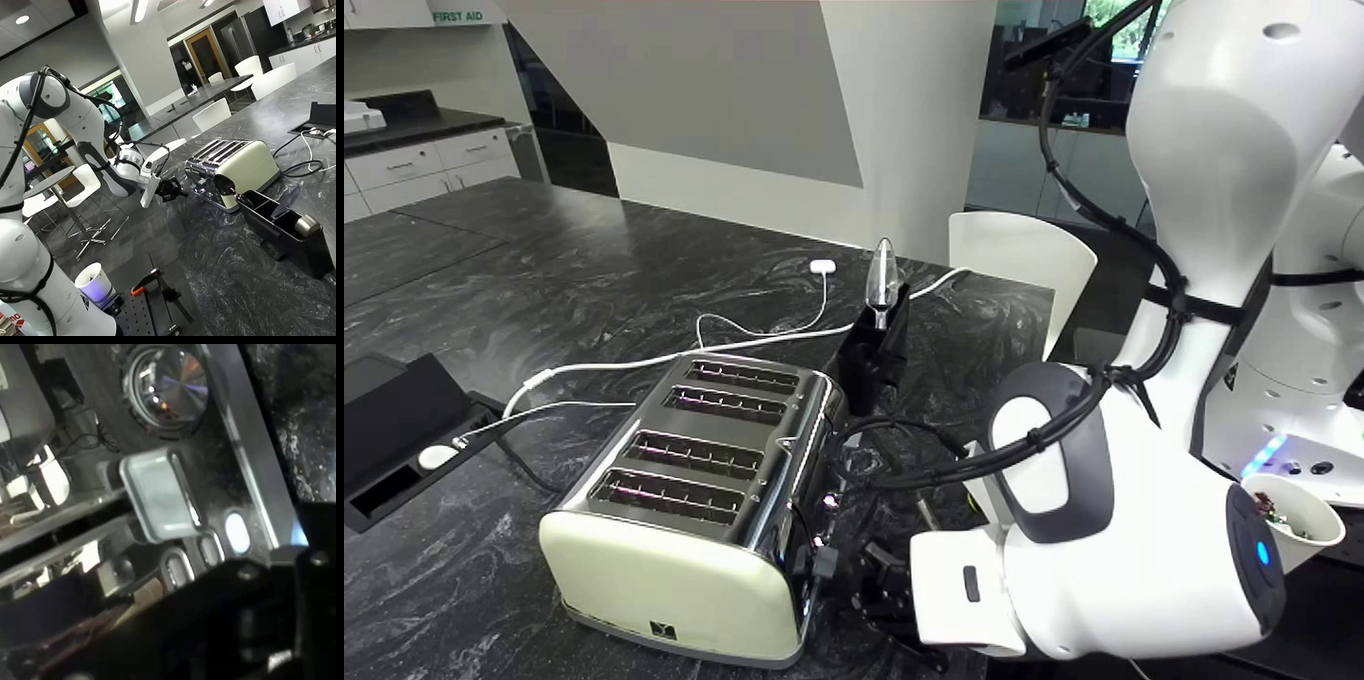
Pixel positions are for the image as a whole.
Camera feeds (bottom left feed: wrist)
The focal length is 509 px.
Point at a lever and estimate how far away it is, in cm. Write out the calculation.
Pixel: (159, 493)
Endpoints: (144, 452), (172, 538)
Size in pixels = √((172 - 144)² + (538 - 452)²) = 90 px
Real size ≈ 3.0 cm
Depth = focal length × real size / size in pixels = 509 × 3.0 / 90 = 17.0 cm
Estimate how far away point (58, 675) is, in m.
0.088
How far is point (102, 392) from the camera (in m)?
0.180
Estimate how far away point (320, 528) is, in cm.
14.7
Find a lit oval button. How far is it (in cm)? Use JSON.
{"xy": [237, 533], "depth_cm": 20.7}
